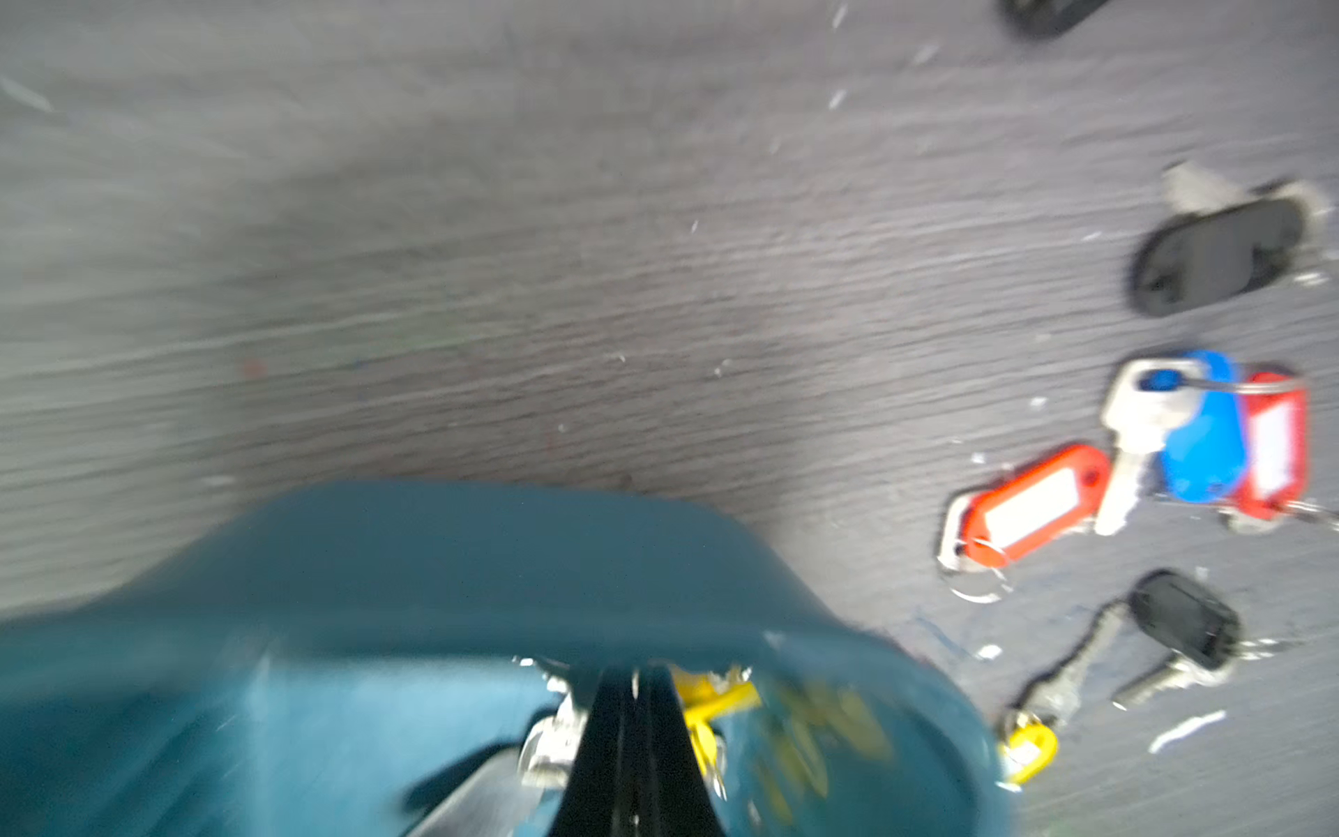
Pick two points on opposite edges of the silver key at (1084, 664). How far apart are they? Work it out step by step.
Actual size ≈ 4.3 cm
Edges: (1037, 717), (1124, 621)
Apparent size = sqrt((1124 - 1037)^2 + (717 - 621)^2) = 130 px
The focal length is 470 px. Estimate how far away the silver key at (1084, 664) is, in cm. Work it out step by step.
Distance = focal length * actual size / apparent size = 470 * 4.3 / 130 = 15.5 cm
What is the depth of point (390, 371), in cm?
10.6
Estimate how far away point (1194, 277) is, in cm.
12.3
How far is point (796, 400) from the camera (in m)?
0.121
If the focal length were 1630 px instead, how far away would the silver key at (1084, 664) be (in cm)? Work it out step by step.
Distance = focal length * actual size / apparent size = 1630 * 4.3 / 130 = 53.9 cm
